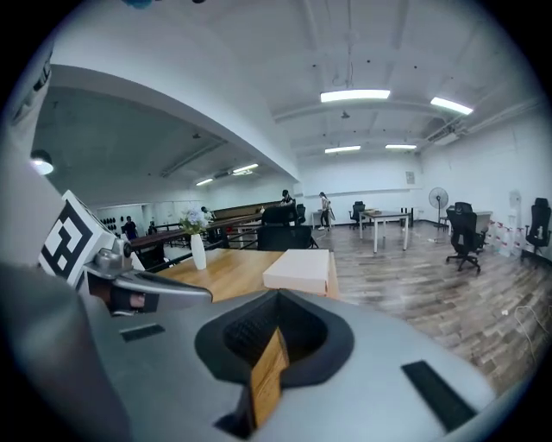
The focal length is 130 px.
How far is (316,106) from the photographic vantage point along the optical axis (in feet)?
7.978

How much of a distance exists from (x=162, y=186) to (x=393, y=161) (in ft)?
32.740

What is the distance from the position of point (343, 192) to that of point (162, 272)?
5876mm

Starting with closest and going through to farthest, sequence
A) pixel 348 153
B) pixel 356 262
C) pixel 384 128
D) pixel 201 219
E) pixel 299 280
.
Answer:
pixel 299 280 → pixel 201 219 → pixel 356 262 → pixel 384 128 → pixel 348 153

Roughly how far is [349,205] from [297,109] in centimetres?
408.8

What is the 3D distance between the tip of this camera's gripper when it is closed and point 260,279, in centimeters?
50.7

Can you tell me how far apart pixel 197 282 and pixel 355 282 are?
1.875 m

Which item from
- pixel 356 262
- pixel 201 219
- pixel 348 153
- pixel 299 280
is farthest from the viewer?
pixel 348 153

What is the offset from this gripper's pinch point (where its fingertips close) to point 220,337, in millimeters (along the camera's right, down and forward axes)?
(-22, 2, -57)

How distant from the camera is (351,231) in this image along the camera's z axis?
14.318 feet

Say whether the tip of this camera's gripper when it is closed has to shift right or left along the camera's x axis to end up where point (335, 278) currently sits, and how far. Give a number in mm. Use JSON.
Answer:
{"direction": "right", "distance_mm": 248}

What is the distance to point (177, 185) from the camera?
5.074 metres

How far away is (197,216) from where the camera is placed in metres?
0.619

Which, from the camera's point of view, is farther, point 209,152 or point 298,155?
point 298,155

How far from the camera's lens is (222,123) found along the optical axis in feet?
4.266

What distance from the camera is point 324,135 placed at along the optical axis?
3.882 metres

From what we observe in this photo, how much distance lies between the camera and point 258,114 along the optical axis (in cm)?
216.7

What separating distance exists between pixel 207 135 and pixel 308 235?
399.7 centimetres

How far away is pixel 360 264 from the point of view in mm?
2042

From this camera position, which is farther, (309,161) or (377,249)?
(309,161)

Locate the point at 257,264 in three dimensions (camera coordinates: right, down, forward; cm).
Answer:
(-12.6, 22.7, 73.9)

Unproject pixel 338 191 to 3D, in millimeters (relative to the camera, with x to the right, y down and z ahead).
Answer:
(2520, -1460, 5162)

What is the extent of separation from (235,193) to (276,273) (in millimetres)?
5976

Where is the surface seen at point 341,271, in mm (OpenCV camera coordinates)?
(1027, 748, 1952)

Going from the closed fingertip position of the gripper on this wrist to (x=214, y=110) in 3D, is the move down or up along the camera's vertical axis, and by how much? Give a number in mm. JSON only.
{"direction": "up", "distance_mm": 1394}

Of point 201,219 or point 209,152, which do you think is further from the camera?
point 209,152

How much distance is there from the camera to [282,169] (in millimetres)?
3566
